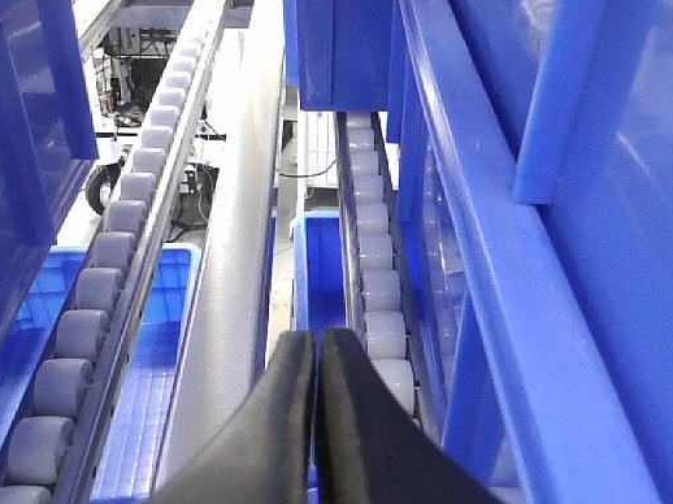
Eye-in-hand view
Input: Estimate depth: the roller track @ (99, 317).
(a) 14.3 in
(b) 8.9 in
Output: a
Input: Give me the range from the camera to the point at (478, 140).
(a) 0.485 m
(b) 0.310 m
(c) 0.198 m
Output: c
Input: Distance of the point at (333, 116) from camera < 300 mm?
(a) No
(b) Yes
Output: a
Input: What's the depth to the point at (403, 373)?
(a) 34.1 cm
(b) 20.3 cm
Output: a
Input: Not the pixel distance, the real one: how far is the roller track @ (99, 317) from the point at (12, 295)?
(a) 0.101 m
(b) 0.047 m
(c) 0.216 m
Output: b
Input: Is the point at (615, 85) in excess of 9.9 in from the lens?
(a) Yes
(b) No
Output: b
